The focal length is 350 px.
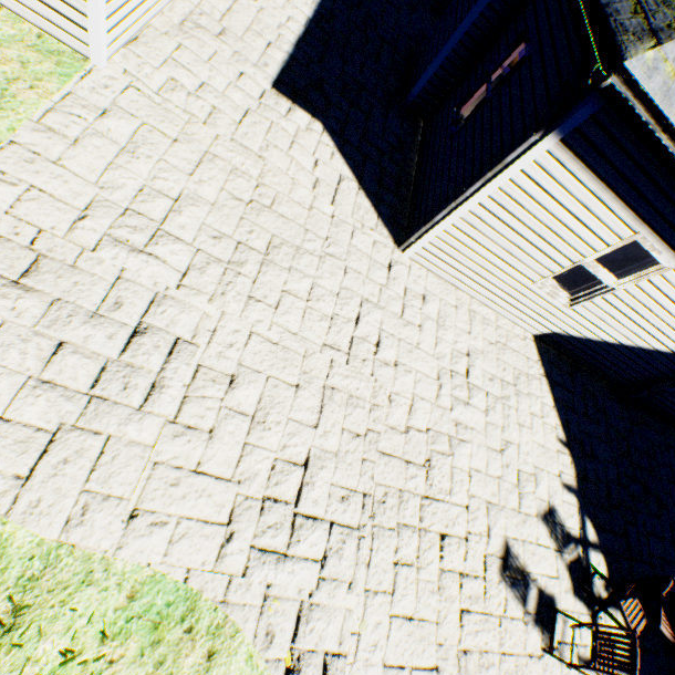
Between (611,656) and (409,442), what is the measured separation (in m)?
3.44

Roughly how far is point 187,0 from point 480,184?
5443 millimetres

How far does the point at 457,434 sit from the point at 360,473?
188 centimetres

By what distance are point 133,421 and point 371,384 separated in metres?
2.83

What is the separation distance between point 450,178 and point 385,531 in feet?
17.3

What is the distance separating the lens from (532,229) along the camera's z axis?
5141 millimetres

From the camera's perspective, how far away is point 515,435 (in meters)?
6.05

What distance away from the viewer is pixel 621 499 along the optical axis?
7.01m

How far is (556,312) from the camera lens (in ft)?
21.7

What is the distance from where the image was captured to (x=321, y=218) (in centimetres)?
546

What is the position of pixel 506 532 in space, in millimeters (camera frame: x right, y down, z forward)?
(2498, 2888, 5220)

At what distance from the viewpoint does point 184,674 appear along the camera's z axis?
9.72 ft

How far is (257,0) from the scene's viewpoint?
255 inches

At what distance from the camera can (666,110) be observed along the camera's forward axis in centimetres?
338

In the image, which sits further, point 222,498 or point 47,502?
point 222,498

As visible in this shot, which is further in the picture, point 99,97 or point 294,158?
point 294,158

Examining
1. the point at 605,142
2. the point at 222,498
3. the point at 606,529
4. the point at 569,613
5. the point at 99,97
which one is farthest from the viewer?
the point at 606,529

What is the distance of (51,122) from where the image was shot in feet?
12.8

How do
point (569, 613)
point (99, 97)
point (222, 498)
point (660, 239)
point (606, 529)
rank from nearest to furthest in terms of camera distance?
point (222, 498)
point (99, 97)
point (660, 239)
point (569, 613)
point (606, 529)

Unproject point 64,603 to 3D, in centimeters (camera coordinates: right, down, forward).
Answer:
(-209, 204, 276)

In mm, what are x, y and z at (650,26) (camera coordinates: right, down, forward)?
(3035, -3022, 3377)

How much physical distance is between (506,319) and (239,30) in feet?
23.2

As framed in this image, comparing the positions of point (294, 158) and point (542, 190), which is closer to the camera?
point (542, 190)
